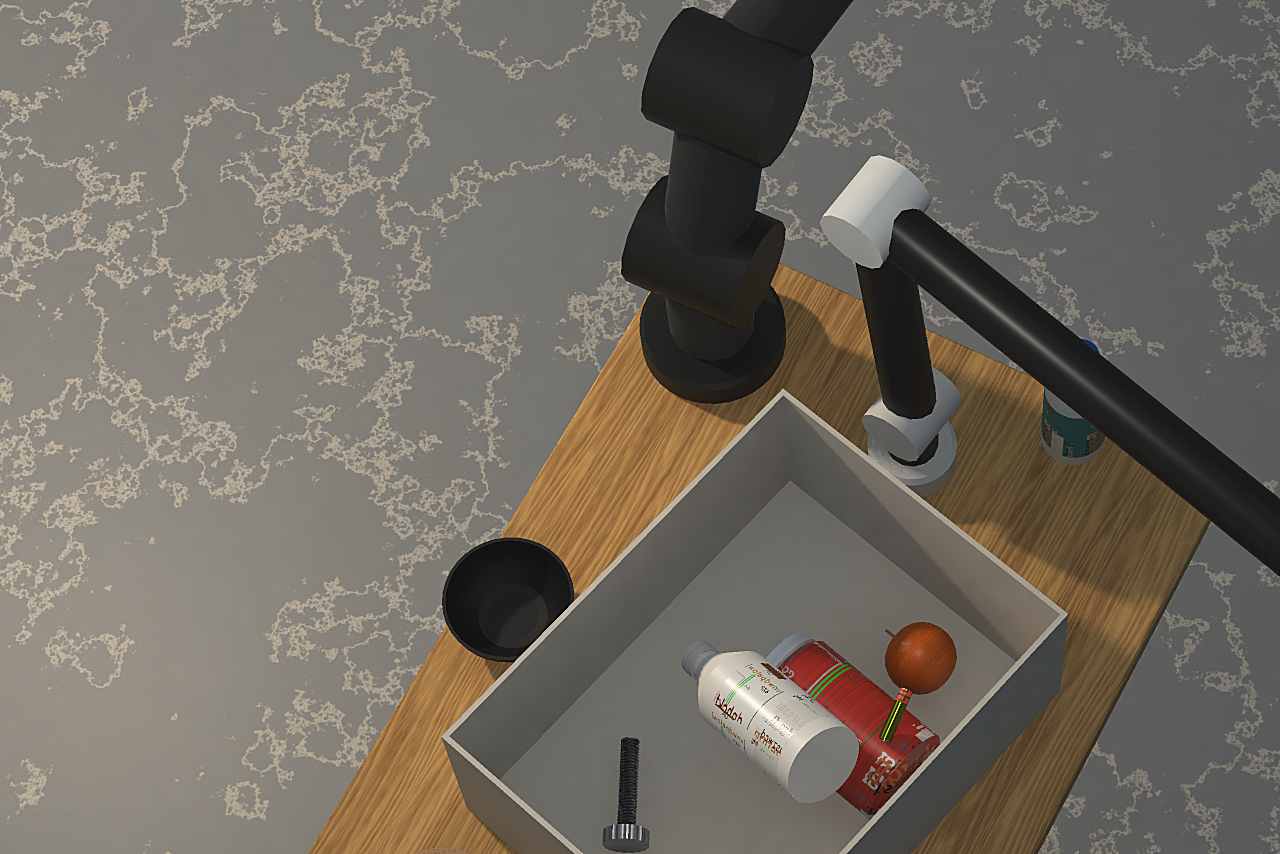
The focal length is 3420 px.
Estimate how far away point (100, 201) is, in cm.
392.8
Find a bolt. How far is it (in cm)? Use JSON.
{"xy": [626, 823], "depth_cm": 278.3}
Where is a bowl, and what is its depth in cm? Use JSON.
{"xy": [505, 597], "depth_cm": 290.2}
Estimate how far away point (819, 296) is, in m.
3.01
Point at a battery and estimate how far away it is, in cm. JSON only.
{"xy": [895, 715], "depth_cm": 272.4}
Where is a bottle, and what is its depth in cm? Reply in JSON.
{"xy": [772, 721], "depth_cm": 266.4}
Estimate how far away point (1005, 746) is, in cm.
280.5
